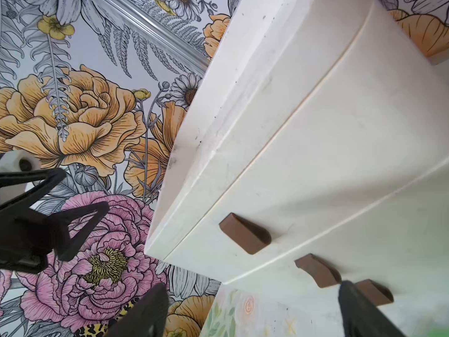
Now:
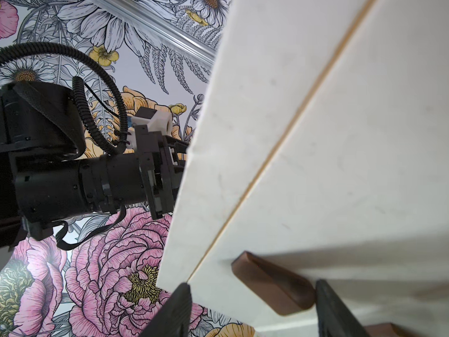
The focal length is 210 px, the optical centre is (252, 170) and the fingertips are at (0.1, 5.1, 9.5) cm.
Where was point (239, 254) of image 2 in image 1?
[227, 215]
